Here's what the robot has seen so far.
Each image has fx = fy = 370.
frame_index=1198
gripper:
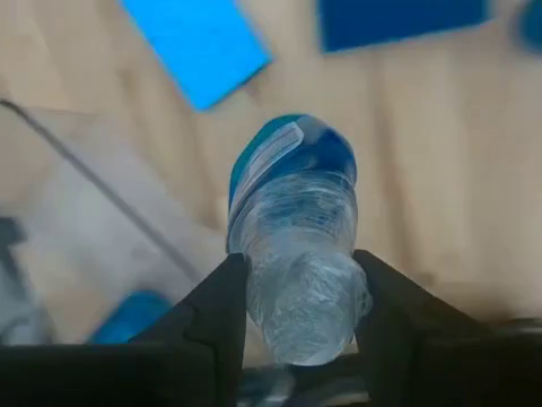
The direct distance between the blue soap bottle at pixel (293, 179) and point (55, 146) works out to 0.250 metres.
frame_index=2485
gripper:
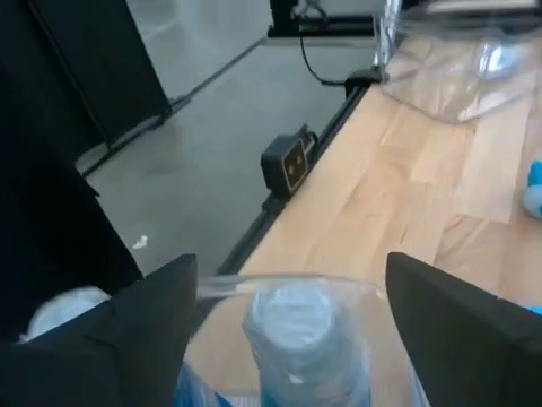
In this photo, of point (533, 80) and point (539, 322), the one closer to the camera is point (539, 322).
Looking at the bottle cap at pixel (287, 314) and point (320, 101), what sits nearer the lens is the bottle cap at pixel (287, 314).
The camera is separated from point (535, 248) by 0.292 metres.
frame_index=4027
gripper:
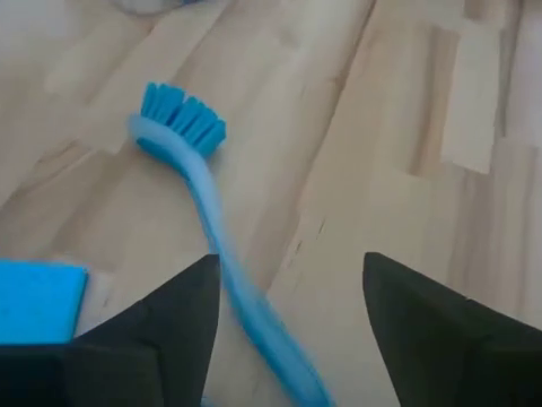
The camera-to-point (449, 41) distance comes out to 0.379 metres.
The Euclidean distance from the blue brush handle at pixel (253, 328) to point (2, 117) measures 0.248 metres.
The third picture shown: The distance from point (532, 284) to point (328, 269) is 0.145 metres.
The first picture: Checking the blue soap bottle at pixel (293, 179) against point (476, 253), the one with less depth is the blue soap bottle at pixel (293, 179).
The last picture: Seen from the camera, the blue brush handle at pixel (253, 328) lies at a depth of 0.201 metres.
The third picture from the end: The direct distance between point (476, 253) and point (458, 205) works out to 0.044 metres.
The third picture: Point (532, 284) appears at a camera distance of 0.256 metres.
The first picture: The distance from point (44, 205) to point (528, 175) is 0.385 metres.
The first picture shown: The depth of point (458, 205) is 0.283 metres.
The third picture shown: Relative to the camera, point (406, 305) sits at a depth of 0.082 metres.
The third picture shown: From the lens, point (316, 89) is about 0.323 metres away.
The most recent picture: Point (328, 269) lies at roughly 0.243 metres from the camera.
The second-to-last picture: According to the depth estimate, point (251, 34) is 3.470 metres from the camera.
